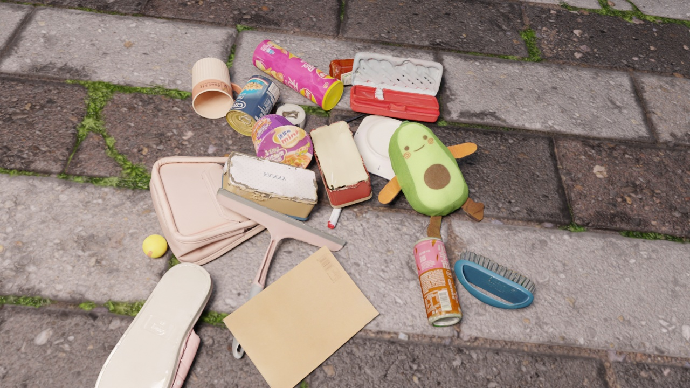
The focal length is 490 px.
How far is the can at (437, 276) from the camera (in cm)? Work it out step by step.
Edge pixels: (427, 237), (448, 326)
Real size parallel to the image plane ~ 15.8 cm
Size in pixels = sqrt((448 - 427)**2 + (326 - 237)**2) = 91 px
Distance from the camera = focal length * real size / size in pixels = 490 * 15.8 / 91 = 85.1 cm
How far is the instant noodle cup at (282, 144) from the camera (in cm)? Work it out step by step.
Edge pixels: (252, 140), (311, 140)
Real size parallel to the image plane ~ 11.6 cm
Size in pixels = 311 - 252 = 59 px
Distance from the camera = focal length * real size / size in pixels = 490 * 11.6 / 59 = 96.3 cm
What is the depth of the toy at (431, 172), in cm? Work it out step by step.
Edge pixels: (428, 127), (428, 236)
Real size parallel to the image plane ~ 21.1 cm
Size in pixels = 236 - 127 = 109 px
Distance from the camera = focal length * real size / size in pixels = 490 * 21.1 / 109 = 94.9 cm
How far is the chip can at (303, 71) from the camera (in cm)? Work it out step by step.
Edge pixels: (256, 47), (339, 100)
Real size parallel to the image plane ~ 22.1 cm
Size in pixels = sqrt((339 - 256)**2 + (100 - 47)**2) = 98 px
Distance from the camera = focal length * real size / size in pixels = 490 * 22.1 / 98 = 110.5 cm
